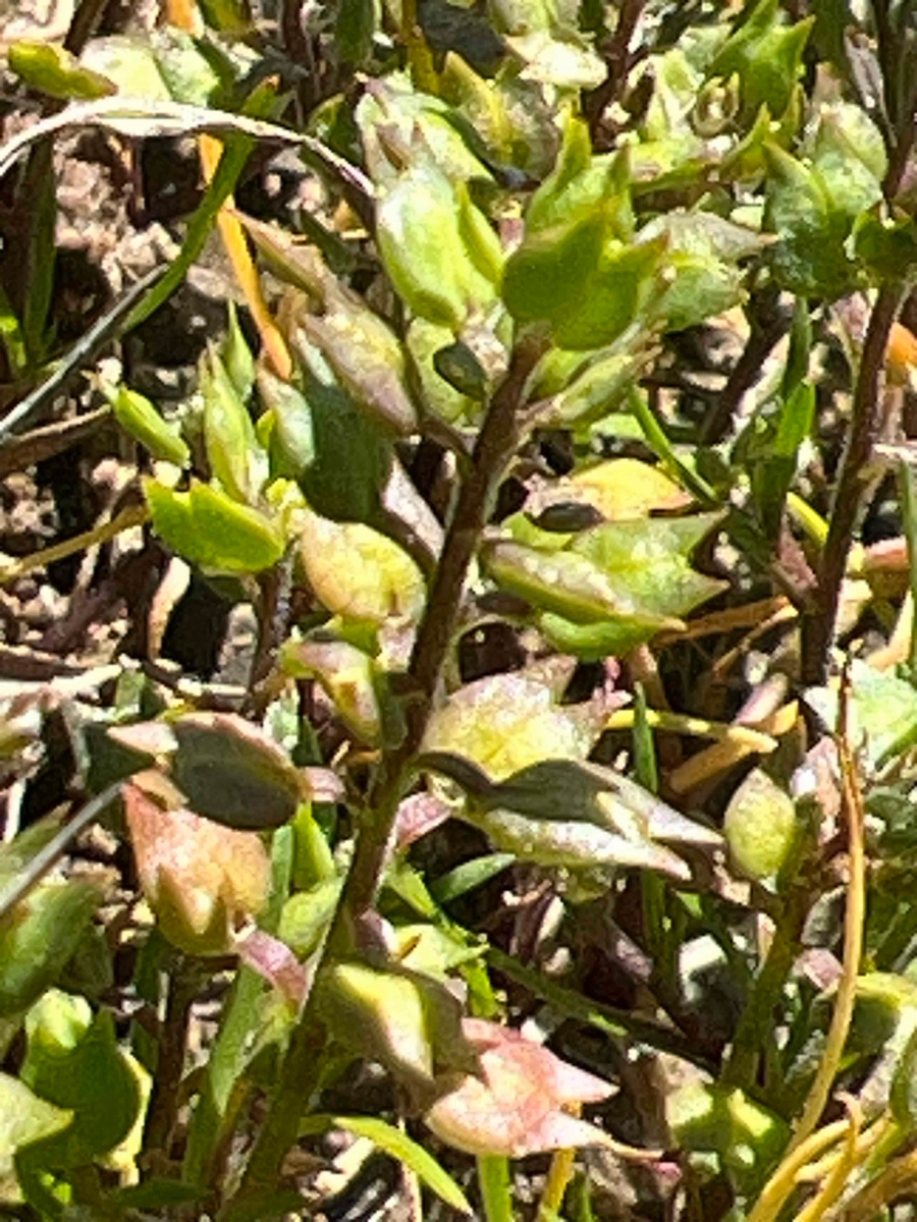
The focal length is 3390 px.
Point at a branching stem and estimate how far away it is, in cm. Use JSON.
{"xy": [399, 756], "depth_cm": 7.0}
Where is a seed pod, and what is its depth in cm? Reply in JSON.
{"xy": [195, 873], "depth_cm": 7.4}
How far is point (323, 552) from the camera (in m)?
0.07
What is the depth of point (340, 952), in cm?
7.3
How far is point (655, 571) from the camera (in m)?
0.07
